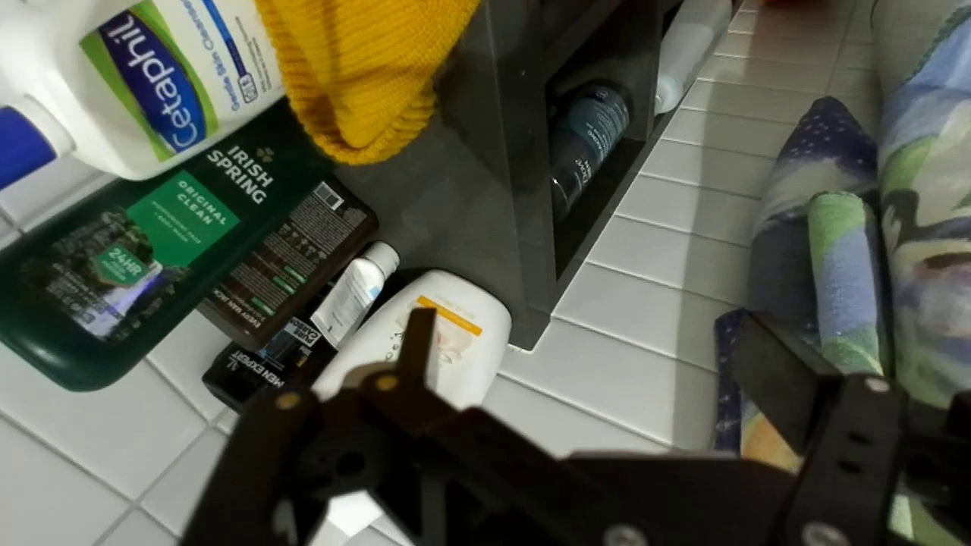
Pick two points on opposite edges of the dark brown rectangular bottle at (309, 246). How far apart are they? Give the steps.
Actual span ≈ 14.0 cm
Endpoints: (225, 332), (357, 199)
Span in the image = sqrt((357 - 225)^2 + (332 - 199)^2) = 187 px
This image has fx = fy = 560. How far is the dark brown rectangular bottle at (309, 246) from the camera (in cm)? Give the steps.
Distance = focal length * actual span / span in the image = 560 * 14.0 / 187 = 41.9 cm
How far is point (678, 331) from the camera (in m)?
0.48
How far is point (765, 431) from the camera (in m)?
0.32
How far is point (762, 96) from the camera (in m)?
0.71
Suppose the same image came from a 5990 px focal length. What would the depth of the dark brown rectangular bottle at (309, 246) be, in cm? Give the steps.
Distance = focal length * actual span / span in the image = 5990 * 14.0 / 187 = 448.4 cm
